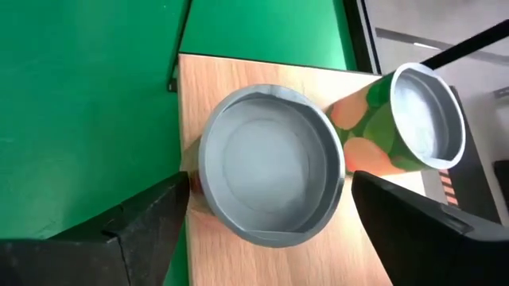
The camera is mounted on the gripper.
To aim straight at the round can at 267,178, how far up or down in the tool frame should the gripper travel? up: 0.8 centimeters
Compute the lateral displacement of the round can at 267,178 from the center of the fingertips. left: 0.5 centimeters
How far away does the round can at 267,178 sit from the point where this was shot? approx. 10.0 centimeters
